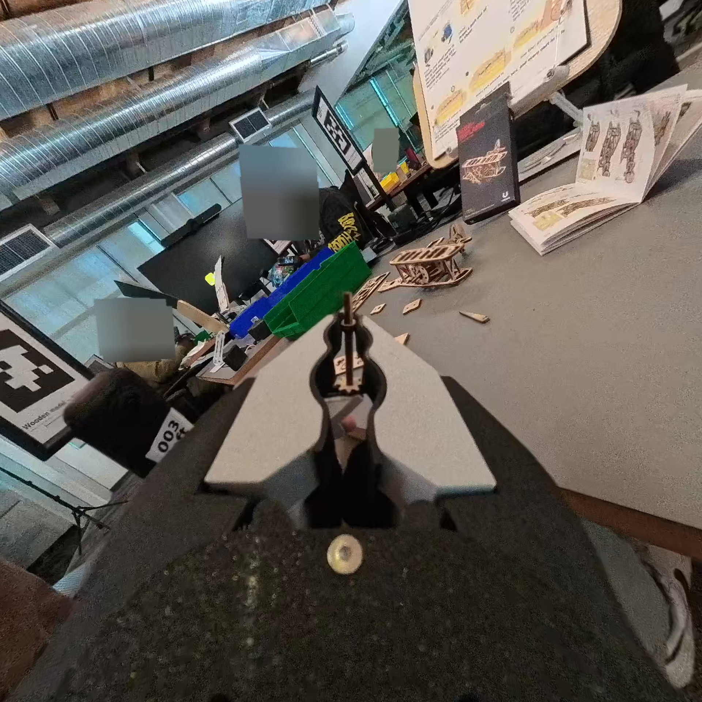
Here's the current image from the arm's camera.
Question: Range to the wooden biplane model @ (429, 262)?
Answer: Approximately 42.1 centimeters.

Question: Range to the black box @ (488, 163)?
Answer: Approximately 51.8 centimeters.

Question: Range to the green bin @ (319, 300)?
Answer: Approximately 74.7 centimeters.

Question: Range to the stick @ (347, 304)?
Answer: Approximately 13.6 centimeters.

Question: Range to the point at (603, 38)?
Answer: Approximately 40.2 centimeters.

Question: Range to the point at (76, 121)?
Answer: Approximately 264.2 centimeters.

